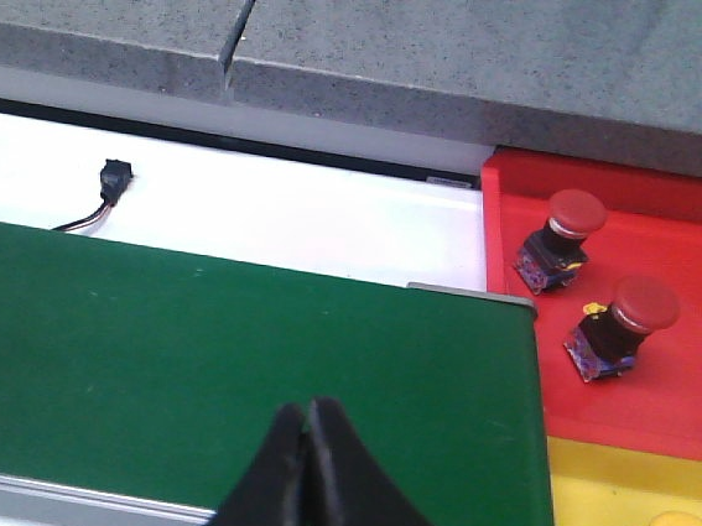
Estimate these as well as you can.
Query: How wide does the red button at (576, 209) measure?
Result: 1.4 in
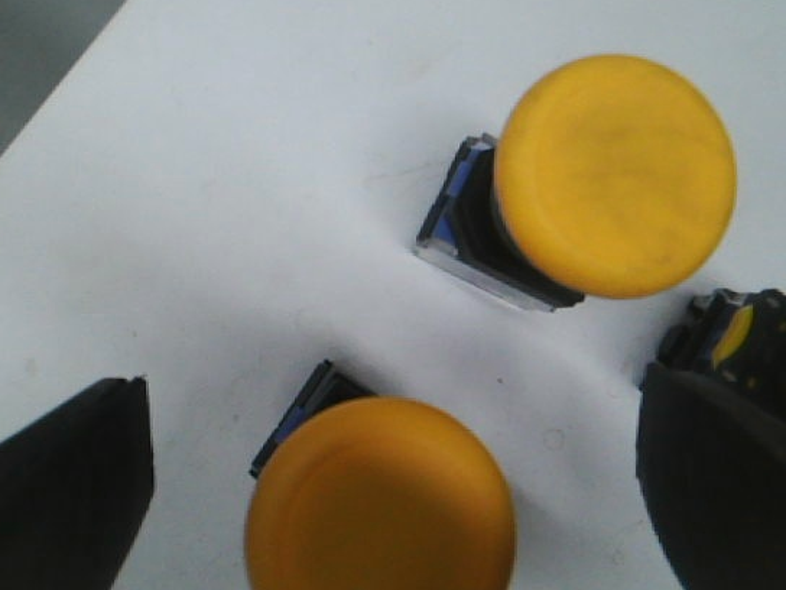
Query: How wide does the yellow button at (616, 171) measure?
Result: 1.5 in
